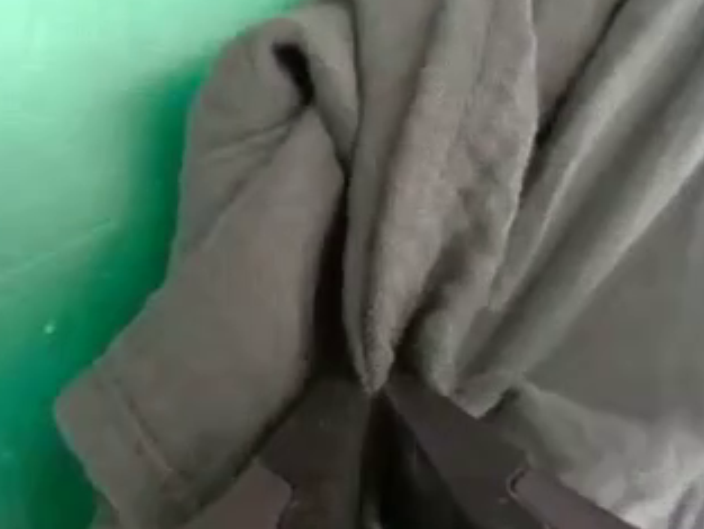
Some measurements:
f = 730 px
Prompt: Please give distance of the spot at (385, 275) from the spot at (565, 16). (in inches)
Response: about 2.5 in

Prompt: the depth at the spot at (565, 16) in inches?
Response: about 5.2 in

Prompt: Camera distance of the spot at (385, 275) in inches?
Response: about 4.1 in

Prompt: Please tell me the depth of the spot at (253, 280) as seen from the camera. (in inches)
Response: about 3.9 in

